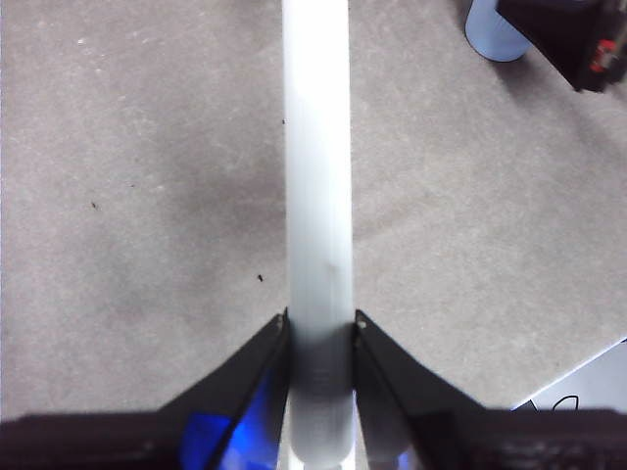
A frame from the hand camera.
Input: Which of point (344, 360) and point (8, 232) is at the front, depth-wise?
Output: Point (344, 360) is closer to the camera.
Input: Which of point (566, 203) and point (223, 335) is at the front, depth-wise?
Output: Point (223, 335) is closer to the camera.
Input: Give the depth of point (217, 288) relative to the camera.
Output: I'd estimate 298 mm.
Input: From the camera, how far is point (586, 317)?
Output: I'd say 317 mm.
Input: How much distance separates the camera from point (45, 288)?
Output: That's 288 mm.
